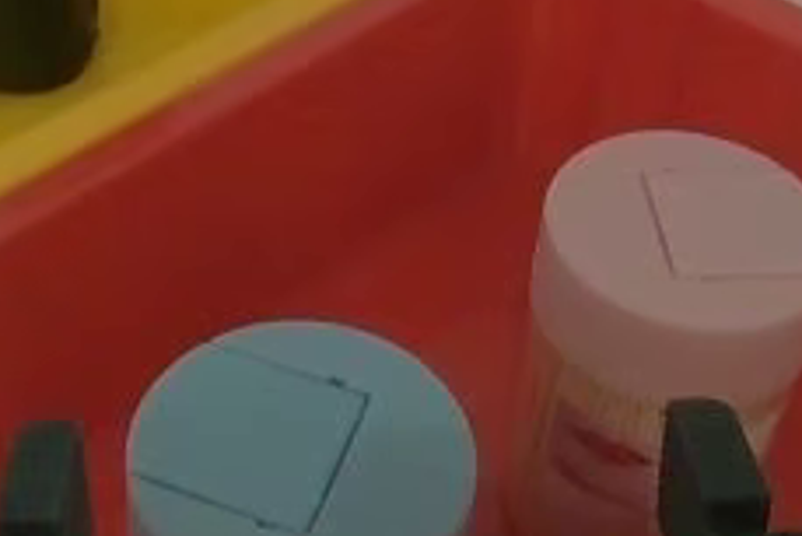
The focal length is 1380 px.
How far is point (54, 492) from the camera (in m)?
0.157
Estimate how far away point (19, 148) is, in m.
0.260
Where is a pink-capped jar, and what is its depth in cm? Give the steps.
Position in the image: (684, 260)
Edge pixels: (531, 342), (794, 386)
Size in pixels = sqrt((794 - 531)**2 + (386 - 342)**2) = 267 px
True size ~ 4.2 cm
Distance from the camera = focal length * true size / size in pixels = 1380 * 4.2 / 267 = 21.7 cm
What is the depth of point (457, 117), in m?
0.332
